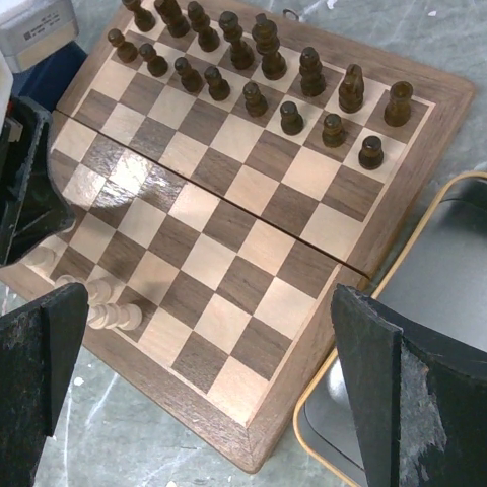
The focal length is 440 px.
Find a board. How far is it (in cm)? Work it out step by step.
Pixel: (236, 217)
Edges: (114, 368), (310, 26)
Size in pixels = sqrt((310 - 114)**2 + (368 - 26)**2) = 394 px
Physical size ~ 28.5 cm
Distance from the camera = focal length * physical size / size in pixels = 440 * 28.5 / 394 = 31.8 cm
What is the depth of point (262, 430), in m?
0.27
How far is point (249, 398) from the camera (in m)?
0.28
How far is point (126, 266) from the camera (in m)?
0.32
